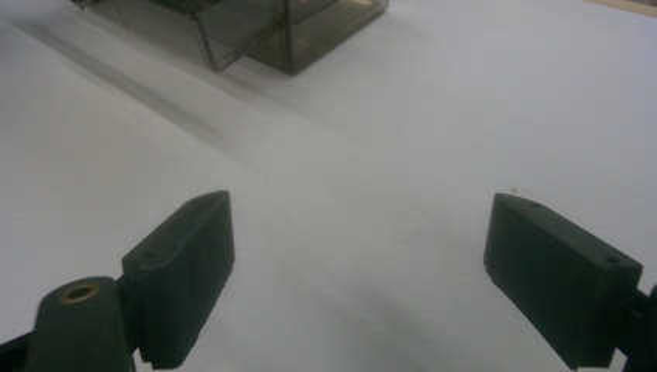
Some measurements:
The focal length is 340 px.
how far is the box at <256, 27> from the point at <296, 126> in real life
Roughly is fine. (Use "skip" if it's out of view.)
Answer:
6 cm.
